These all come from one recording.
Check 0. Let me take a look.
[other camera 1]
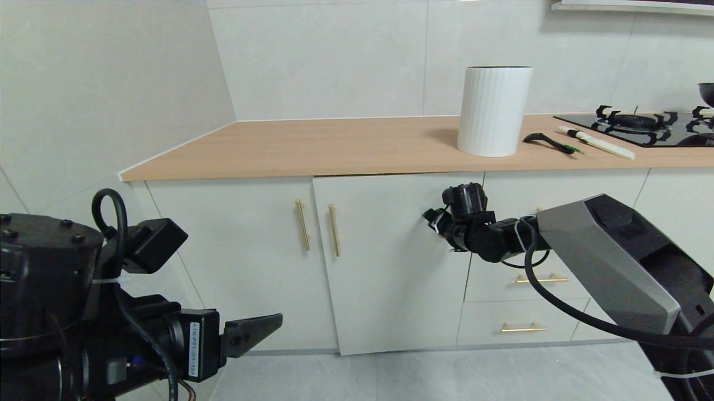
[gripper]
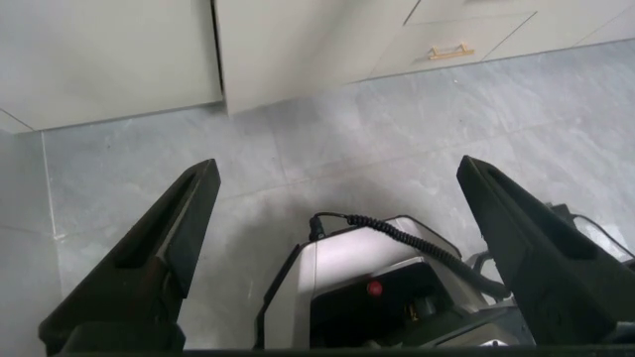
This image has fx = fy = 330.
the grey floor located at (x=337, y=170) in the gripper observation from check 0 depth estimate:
94.0 cm
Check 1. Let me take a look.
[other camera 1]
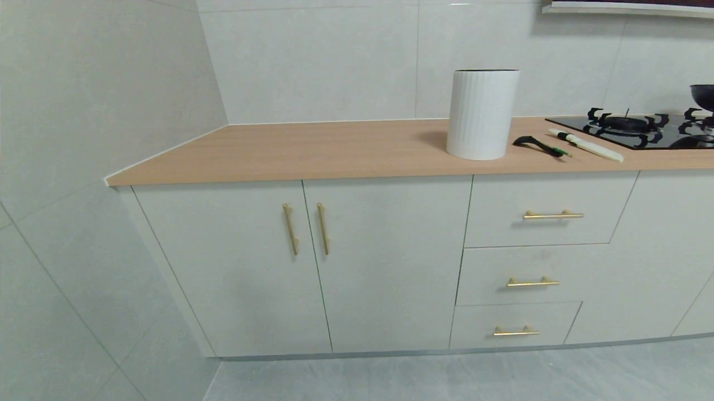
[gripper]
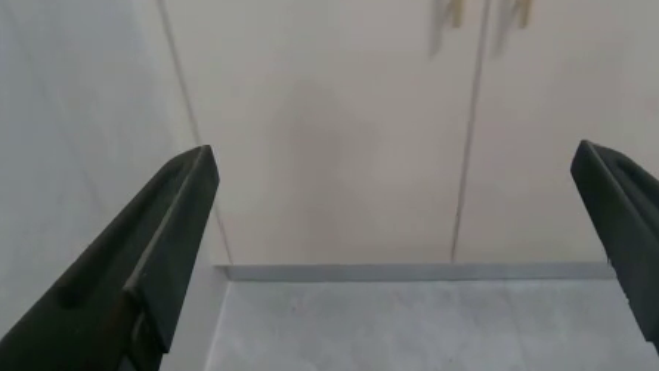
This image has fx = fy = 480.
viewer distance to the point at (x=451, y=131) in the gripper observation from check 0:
105.8 cm
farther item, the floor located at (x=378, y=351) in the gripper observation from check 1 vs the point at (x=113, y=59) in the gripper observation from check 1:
the floor located at (x=378, y=351) in the gripper observation from check 1
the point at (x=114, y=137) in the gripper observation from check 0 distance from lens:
83.0 cm
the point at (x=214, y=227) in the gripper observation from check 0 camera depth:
82.8 cm
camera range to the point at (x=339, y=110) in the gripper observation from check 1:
68.3 cm
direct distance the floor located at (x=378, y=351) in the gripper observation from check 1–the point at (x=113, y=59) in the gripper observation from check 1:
63.3 cm
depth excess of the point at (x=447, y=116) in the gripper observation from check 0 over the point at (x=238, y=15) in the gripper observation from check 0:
52.4 cm
